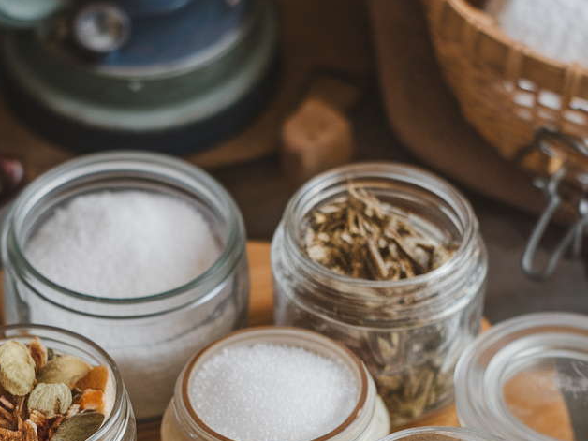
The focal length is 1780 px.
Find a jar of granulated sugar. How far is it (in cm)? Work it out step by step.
Location: (127, 262)
Edges: (20, 196), (238, 326)
Size in the image = sqrt((238 - 20)**2 + (326 - 196)**2) = 254 px
Actual size ~ 8.5 cm
Depth = focal length * actual size / size in the image = 1780 * 8.5 / 254 = 59.6 cm
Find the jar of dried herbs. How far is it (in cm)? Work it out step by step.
Location: (384, 277)
Edges: (330, 171), (448, 403)
Size in the image = sqrt((448 - 330)**2 + (403 - 171)**2) = 260 px
Actual size ~ 8.6 cm
Depth = focal length * actual size / size in the image = 1780 * 8.6 / 260 = 58.9 cm
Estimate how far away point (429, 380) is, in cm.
59.4
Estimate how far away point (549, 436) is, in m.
0.58
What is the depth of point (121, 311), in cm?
57.0
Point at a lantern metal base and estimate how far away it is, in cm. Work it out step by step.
Location: (142, 93)
Edges: (9, 100), (275, 80)
Size in the image = sqrt((275 - 9)**2 + (100 - 80)**2) = 267 px
Actual size ~ 10.8 cm
Depth = focal length * actual size / size in the image = 1780 * 10.8 / 267 = 72.0 cm
